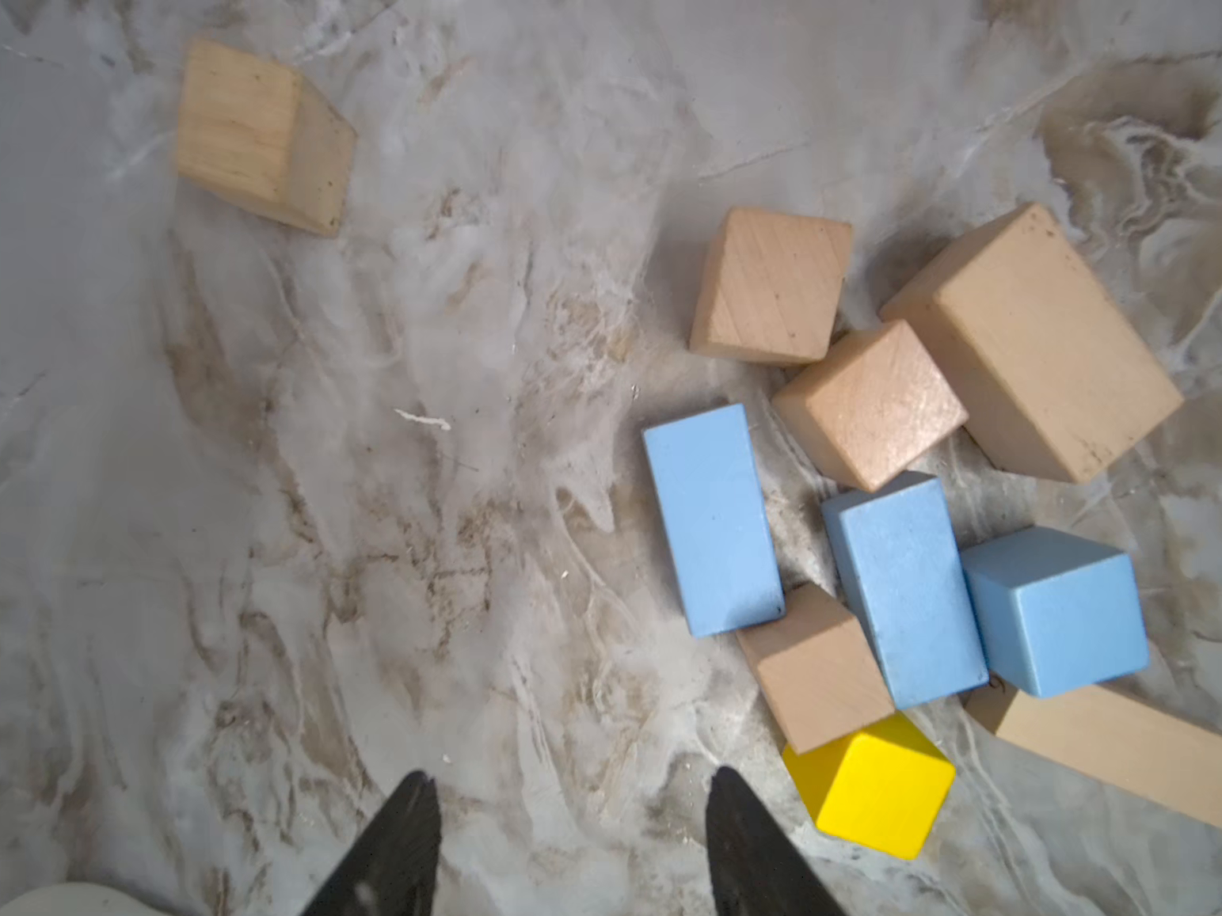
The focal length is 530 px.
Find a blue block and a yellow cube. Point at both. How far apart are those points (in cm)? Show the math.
Blue block: pixel (702, 446), depth ≈ 15.1 cm
Yellow cube: pixel (877, 780), depth ≈ 14.6 cm
Offset across the image ≈ 9.8 cm
Depth offset = 15.1 − 14.6 = 0.5 cm
Straight-line distance = √(offset across the image² + depth offset²) = √(9.8² + 0.5²) = 9.8 cm
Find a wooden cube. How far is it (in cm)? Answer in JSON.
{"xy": [264, 140], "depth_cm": 13.1}
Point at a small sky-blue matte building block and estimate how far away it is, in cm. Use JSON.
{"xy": [1051, 585], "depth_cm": 13.6}
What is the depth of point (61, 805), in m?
0.198
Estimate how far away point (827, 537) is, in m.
0.168
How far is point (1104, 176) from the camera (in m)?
0.148
